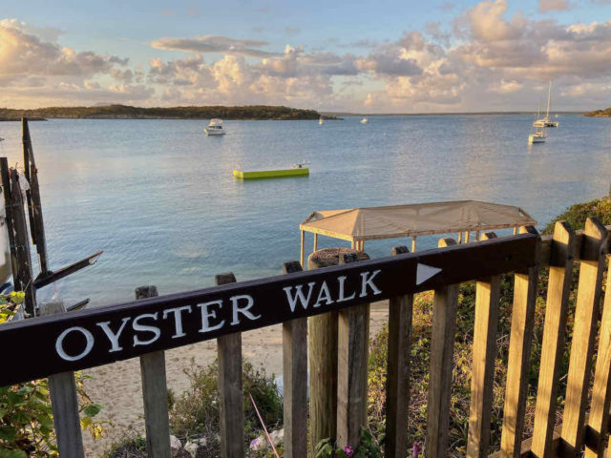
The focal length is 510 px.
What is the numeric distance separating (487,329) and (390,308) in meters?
0.45

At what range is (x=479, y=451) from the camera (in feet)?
7.22

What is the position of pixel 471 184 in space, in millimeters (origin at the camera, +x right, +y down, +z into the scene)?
(14691, -3937, 45031)

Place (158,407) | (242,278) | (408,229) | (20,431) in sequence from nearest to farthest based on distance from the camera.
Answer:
(158,407), (20,431), (408,229), (242,278)

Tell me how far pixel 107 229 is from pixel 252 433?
92.4 ft

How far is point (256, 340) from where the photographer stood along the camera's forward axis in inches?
449

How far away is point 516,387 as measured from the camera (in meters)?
2.22

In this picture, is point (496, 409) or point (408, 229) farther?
point (408, 229)

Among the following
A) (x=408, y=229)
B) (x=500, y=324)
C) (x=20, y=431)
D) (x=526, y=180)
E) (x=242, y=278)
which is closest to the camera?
(x=20, y=431)

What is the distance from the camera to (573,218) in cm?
896

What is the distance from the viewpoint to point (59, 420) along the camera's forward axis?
135 centimetres

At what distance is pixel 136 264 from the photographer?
22.7m

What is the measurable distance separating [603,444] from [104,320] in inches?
104

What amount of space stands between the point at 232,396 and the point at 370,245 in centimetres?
2186

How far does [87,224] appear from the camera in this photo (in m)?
31.8

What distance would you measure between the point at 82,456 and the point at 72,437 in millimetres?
67

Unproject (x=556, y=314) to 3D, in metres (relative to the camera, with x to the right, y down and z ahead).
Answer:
(1.11, 0.38, 2.24)

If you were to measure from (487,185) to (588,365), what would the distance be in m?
44.3

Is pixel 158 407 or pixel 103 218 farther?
pixel 103 218

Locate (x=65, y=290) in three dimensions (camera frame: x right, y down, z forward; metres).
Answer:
(-9.10, 2.33, 19.25)

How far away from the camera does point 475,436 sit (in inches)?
85.6

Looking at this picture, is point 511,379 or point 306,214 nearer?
point 511,379

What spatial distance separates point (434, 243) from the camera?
23000 millimetres
